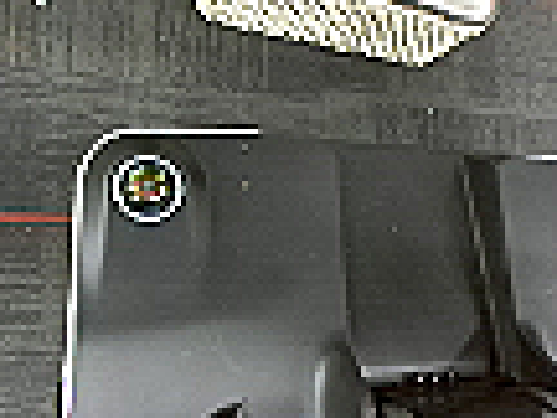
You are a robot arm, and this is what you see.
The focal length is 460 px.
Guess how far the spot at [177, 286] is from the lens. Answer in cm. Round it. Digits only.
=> 37
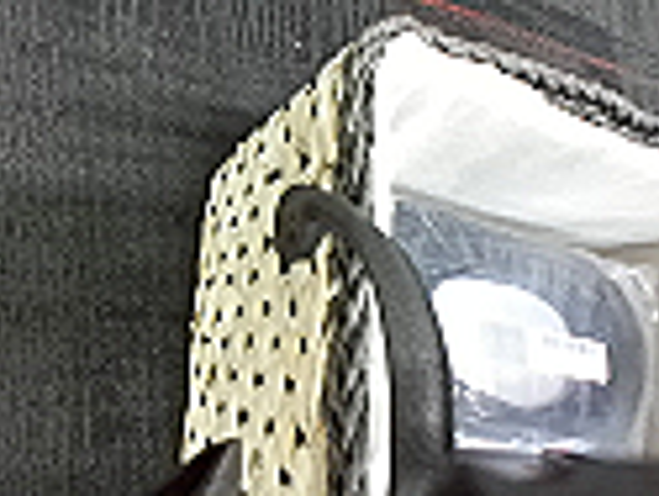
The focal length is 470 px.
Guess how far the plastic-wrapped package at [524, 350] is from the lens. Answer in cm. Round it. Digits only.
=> 33
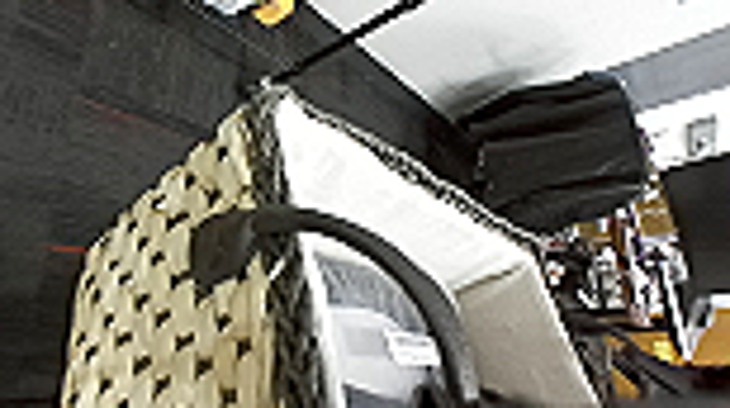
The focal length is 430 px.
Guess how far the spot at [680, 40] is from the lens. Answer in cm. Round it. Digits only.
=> 171
